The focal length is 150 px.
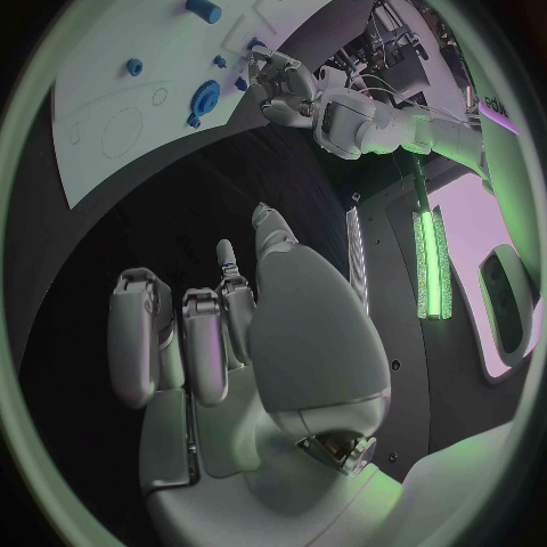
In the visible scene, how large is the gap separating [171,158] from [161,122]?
0.117 metres

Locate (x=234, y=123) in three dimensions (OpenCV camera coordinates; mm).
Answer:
(-112, -379, 390)

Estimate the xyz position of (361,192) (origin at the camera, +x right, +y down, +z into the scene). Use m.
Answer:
(1.816, -1.281, 2.540)

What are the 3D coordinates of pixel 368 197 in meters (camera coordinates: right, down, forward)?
(1.972, -1.204, 2.540)

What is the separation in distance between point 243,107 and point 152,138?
31.4cm

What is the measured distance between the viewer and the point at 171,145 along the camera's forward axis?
228 millimetres

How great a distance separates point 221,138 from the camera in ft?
1.313

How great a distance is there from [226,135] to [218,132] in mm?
62

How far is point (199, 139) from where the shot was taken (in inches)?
12.05

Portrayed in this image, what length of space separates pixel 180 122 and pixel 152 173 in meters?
0.103

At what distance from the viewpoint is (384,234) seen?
1.780 metres

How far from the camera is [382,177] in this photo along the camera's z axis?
7.613 feet

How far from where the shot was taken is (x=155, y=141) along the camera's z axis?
17.5cm

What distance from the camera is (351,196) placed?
8.590 ft

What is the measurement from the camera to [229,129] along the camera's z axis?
39.6 cm

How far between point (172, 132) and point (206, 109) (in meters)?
0.069

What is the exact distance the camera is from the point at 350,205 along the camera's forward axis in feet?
8.805
